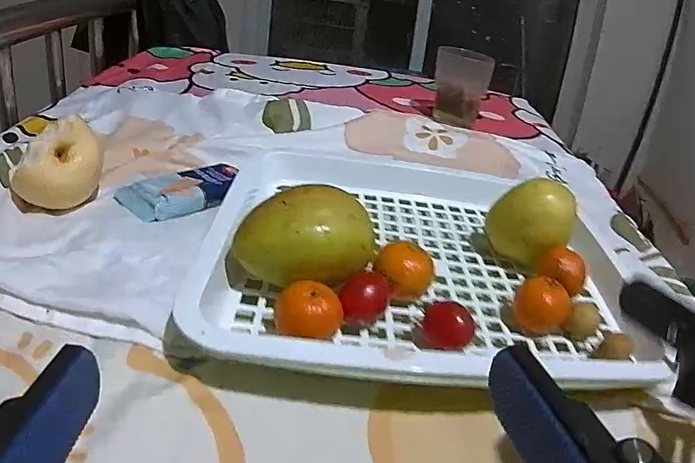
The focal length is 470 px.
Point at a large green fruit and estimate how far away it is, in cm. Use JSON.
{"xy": [310, 233], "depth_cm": 25.9}
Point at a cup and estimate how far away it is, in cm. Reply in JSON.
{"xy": [463, 73], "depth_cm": 62.6}
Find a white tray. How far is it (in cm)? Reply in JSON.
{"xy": [221, 312], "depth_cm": 27.0}
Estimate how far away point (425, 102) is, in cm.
75.8
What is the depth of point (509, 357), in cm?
9.9
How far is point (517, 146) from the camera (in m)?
0.586
